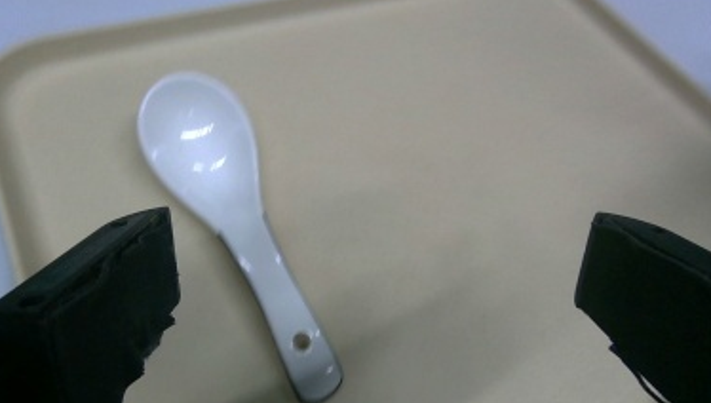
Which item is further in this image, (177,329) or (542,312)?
(542,312)

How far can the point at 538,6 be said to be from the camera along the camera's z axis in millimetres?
303

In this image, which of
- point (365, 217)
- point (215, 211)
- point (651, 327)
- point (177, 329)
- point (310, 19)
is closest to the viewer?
point (651, 327)

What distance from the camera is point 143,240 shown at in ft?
0.25

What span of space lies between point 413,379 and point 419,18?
0.700 feet

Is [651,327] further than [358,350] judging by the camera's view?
No

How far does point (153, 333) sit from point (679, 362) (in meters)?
0.09

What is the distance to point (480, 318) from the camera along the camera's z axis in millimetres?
171

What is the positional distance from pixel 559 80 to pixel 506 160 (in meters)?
0.09

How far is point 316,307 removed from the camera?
0.16 meters

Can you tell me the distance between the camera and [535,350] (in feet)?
0.56

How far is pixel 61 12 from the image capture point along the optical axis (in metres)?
0.20

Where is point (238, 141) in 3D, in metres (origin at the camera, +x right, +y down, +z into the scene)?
(-0.049, -0.025, 0.172)

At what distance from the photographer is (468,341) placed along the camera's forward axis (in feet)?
0.54

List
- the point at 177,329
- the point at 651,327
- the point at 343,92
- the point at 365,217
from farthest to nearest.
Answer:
the point at 343,92 → the point at 365,217 → the point at 177,329 → the point at 651,327

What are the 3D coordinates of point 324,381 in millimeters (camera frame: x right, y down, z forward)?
(-11, 63, 142)

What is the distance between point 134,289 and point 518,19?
0.30 meters

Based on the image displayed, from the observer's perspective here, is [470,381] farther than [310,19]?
No

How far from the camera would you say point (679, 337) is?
0.223 feet

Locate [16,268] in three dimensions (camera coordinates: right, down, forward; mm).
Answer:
(-112, 22, 129)

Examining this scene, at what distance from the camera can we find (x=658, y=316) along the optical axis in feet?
0.23

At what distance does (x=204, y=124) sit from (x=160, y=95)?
2.0 cm

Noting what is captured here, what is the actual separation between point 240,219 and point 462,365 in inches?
4.09
